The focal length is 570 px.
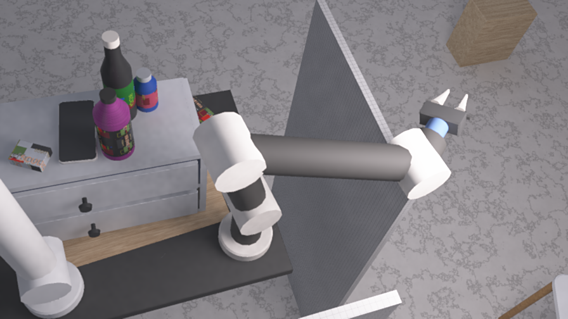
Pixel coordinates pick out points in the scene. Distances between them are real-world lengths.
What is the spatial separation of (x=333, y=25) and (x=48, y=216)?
2.620 ft

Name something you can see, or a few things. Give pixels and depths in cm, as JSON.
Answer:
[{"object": "phone", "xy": [77, 132], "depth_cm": 119.3}, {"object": "box", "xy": [30, 156], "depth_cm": 113.6}, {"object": "bottle", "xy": [113, 126], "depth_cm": 107.9}]

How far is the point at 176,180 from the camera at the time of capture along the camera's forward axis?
125.2cm

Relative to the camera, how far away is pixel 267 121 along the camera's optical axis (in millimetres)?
2755

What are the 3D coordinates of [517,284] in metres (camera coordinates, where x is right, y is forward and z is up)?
(1.005, 2.466, -0.538)

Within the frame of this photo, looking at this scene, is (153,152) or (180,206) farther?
(180,206)

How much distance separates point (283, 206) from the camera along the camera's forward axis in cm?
219.3

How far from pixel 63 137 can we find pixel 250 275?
0.526m

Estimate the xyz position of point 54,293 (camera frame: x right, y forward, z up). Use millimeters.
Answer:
(-469, 1169, -275)

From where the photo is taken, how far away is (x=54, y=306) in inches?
48.46

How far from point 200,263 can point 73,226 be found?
0.981 ft

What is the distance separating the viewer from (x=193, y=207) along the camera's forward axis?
1.384 m

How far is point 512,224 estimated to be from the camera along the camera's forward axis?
2626 millimetres

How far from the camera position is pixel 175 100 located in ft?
4.206

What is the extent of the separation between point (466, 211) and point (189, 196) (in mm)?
1681

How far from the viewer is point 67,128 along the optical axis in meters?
1.195

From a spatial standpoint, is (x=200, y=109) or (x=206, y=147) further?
(x=200, y=109)

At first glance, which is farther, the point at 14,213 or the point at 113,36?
the point at 113,36
